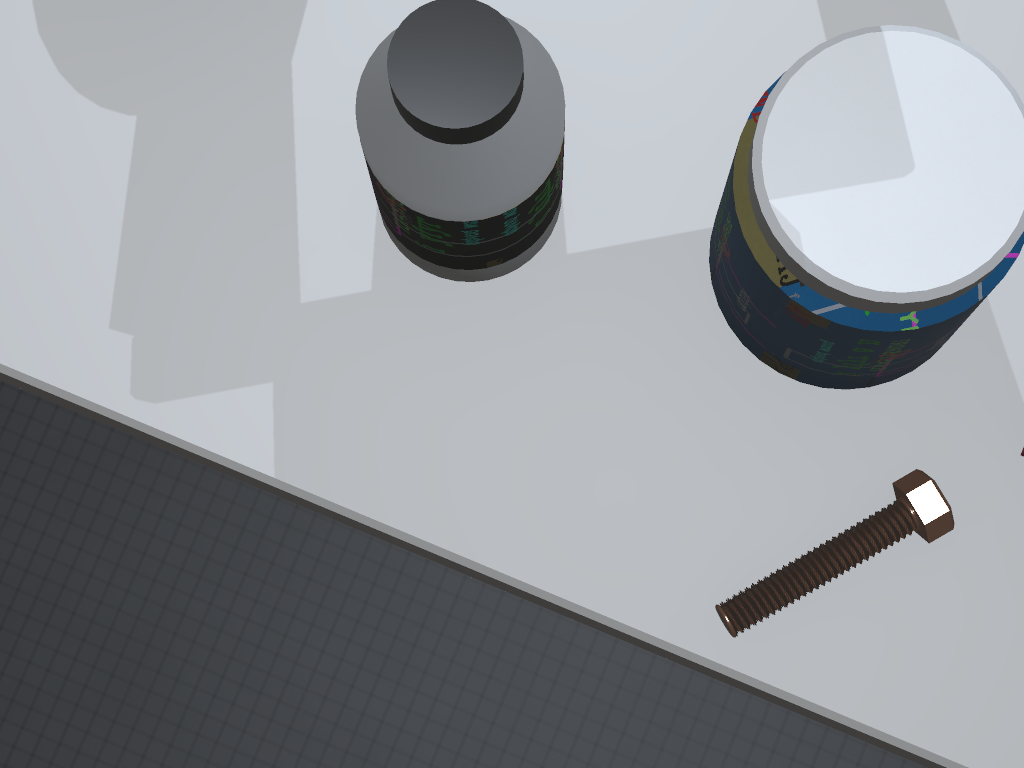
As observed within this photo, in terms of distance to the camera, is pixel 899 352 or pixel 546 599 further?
pixel 546 599

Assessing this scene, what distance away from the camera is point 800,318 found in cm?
55.3

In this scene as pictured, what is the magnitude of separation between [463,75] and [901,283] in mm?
106

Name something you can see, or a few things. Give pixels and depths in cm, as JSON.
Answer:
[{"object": "bottle", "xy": [463, 139], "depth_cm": 52.8}]

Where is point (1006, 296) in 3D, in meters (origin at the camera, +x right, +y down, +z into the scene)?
(0.130, -0.023, 0.627)

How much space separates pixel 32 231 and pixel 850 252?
230mm

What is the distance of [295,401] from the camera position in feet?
2.047

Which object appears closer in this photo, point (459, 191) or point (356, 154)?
point (459, 191)

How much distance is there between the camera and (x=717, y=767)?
1.296m

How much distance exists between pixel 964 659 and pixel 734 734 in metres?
0.699

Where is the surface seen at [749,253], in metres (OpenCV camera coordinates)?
(0.055, -0.030, 0.547)

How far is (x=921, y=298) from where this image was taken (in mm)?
522

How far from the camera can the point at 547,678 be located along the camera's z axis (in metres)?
1.305

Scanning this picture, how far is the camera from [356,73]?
0.639 m

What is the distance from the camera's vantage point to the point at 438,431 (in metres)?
0.622

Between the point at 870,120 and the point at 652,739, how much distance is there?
0.811m

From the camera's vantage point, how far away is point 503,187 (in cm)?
54.9
